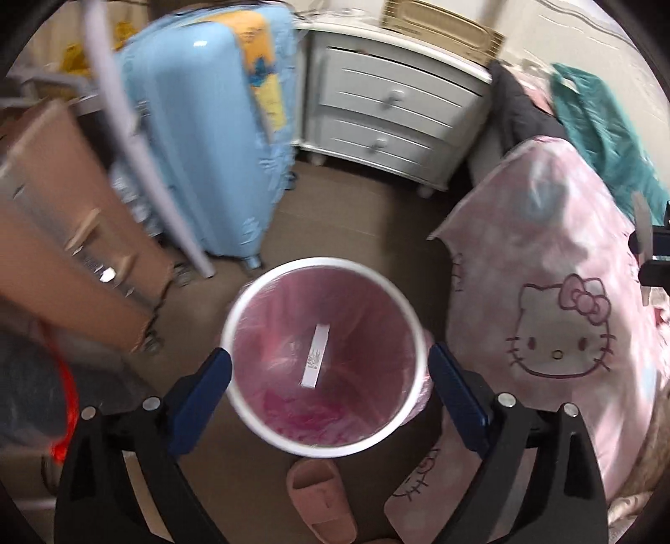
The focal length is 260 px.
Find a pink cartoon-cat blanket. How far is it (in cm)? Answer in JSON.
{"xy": [544, 314], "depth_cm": 23.6}
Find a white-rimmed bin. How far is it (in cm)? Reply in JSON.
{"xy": [251, 293], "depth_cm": 32.4}
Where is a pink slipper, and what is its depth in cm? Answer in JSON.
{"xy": [318, 498], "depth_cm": 38.7}
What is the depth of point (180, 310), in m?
0.567
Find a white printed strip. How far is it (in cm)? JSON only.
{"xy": [316, 356], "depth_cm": 47.1}
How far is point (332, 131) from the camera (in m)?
0.658
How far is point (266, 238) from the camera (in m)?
0.676
